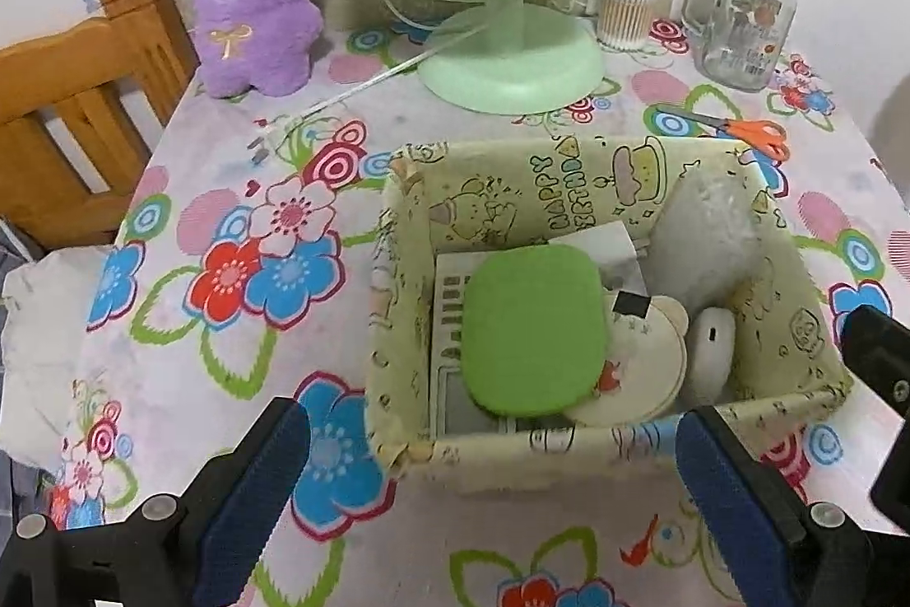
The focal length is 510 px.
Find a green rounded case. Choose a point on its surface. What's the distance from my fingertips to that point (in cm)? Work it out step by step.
Where the fingertips would meet: pixel (488, 397), depth ~ 13.1 cm
Green rounded case: pixel (531, 328), depth ~ 24.9 cm
Forward = object depth - fingertip depth = 24.9 - 13.1 = 11.8 cm
Right of the fingertips ~ 2.1 cm
Down from the fingertips ~ -0.4 cm
Distance = sqrt(forward**2 + right**2 + down**2) = sqrt(11.8**2 + 2.1**2 + (-0.4)**2) = 12.0 cm
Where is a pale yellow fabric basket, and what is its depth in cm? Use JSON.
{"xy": [566, 442], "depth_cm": 16.7}
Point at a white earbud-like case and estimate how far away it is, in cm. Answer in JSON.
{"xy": [711, 349], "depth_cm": 23.7}
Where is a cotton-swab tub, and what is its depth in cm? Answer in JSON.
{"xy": [627, 7], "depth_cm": 43.2}
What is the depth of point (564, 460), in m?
0.166
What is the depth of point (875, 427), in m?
0.251
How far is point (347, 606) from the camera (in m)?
0.213
